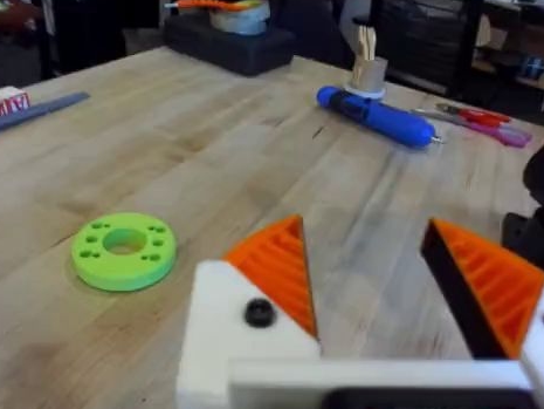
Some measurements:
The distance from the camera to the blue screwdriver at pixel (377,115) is 0.68 metres.
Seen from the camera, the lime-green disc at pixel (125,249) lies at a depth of 0.39 metres.
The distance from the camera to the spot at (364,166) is 0.60 metres.
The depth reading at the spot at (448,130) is 0.75 metres.
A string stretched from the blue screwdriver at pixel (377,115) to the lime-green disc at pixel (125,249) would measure 0.46 metres.
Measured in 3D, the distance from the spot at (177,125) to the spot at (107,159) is 0.13 metres.
